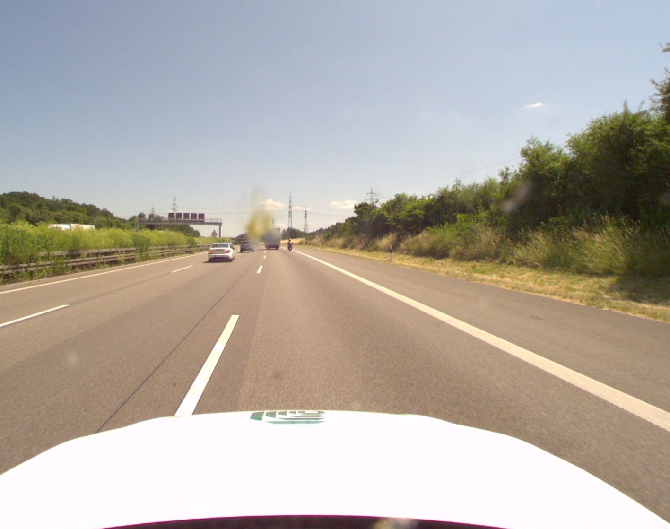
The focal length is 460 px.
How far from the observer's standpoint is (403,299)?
38.2ft

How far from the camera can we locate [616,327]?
818 centimetres

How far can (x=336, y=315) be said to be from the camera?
946cm

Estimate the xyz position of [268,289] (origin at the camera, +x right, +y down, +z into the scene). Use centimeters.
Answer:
(-213, 75, 1405)

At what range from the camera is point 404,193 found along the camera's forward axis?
47.9 meters

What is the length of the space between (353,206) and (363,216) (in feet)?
12.7

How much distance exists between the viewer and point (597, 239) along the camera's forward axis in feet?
52.4

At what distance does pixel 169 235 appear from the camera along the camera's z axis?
43643 millimetres

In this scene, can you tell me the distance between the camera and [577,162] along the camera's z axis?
22.6 m

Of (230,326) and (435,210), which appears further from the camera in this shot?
(435,210)

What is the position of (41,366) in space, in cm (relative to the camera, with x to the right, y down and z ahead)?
(-368, 126, 540)

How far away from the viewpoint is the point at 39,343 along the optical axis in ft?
22.1

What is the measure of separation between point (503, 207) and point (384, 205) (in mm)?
25359

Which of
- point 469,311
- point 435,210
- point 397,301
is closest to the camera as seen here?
point 469,311

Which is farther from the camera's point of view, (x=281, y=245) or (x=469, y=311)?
(x=281, y=245)

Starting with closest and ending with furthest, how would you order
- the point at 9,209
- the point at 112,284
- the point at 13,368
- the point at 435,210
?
1. the point at 13,368
2. the point at 112,284
3. the point at 435,210
4. the point at 9,209

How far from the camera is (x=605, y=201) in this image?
1922cm

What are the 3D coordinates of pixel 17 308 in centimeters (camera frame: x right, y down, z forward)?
(-789, 109, 1056)

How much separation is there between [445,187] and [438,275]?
21.1 m

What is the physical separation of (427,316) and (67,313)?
7.78 m

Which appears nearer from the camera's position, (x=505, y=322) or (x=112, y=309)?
(x=505, y=322)

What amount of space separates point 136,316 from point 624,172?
17.8 meters

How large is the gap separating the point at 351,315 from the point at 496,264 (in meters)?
14.1
